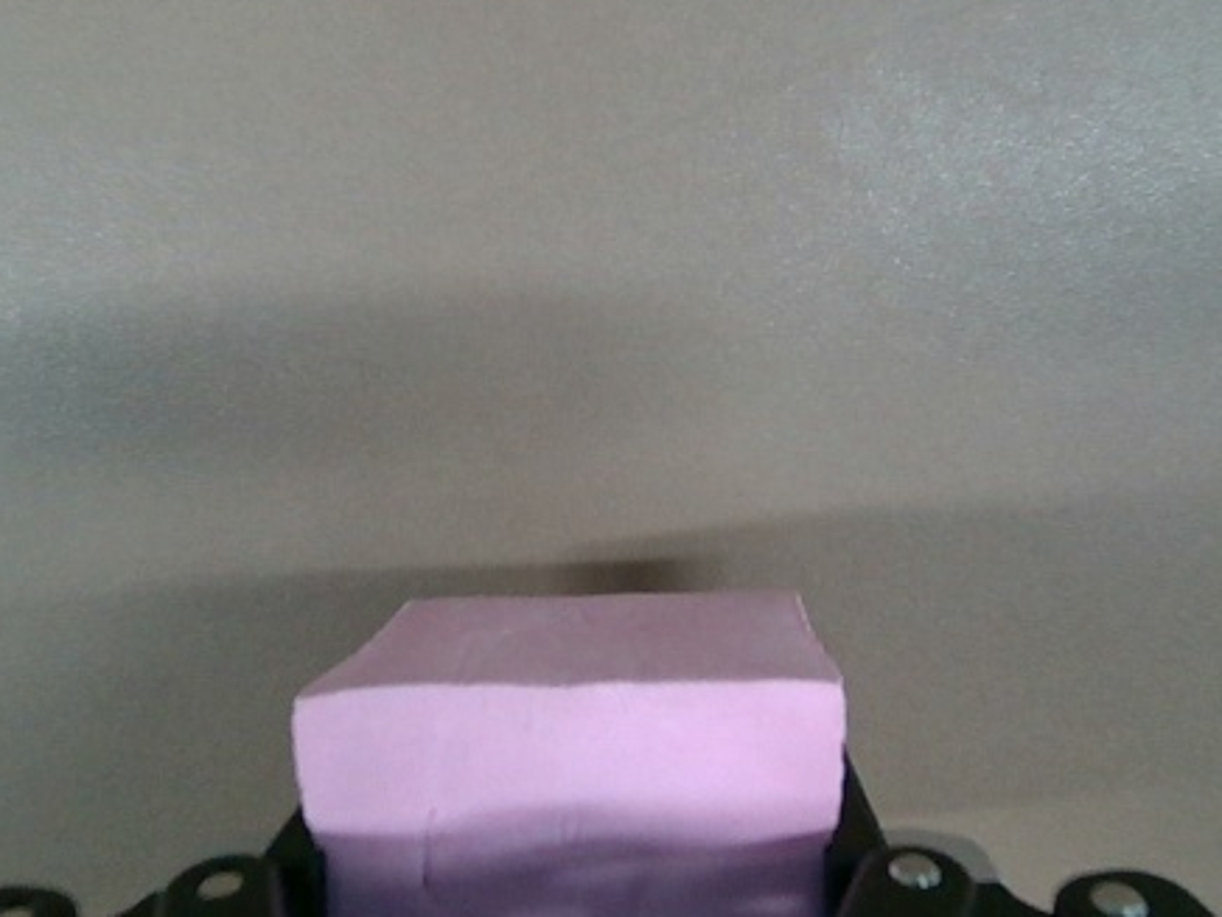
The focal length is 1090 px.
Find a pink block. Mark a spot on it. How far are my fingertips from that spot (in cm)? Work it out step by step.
Where the fingertips would meet: pixel (596, 761), depth: about 16.4 cm
Pink block: pixel (570, 797), depth: about 11.8 cm
Ahead = object depth - fingertip depth = 11.8 - 16.4 = -4.6 cm
Right of the fingertips: about 0.0 cm
Down from the fingertips: about -1.3 cm
Total distance = sqrt(ahead^2 + right^2 + down^2) = sqrt((-4.6)^2 + 0.0^2 + (-1.3)^2) = 4.8 cm
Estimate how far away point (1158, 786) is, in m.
0.222
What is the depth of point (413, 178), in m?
0.207
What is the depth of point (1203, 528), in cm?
21.7
